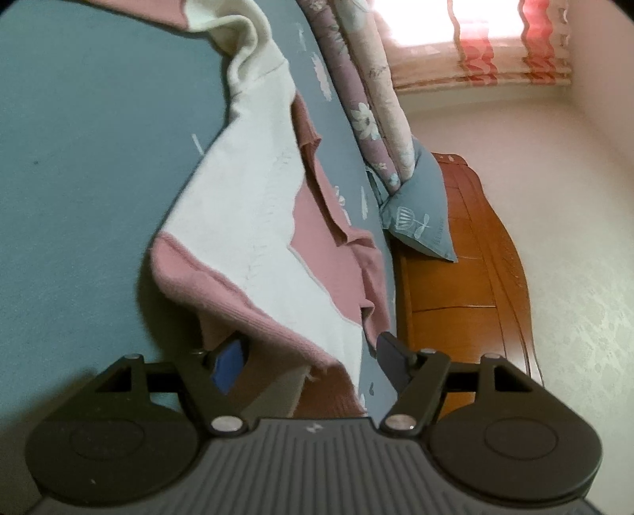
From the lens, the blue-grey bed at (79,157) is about 109 millimeters away.
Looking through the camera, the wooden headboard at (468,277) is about 1200 millimeters away.
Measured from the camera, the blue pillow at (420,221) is 1175 millimeters away.
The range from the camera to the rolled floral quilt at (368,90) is 872 millimeters.
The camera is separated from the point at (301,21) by 583 millimeters.
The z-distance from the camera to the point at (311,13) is 637 millimeters.
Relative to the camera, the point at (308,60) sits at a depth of 566 millimeters.
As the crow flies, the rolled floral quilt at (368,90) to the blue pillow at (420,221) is 576 millimeters.
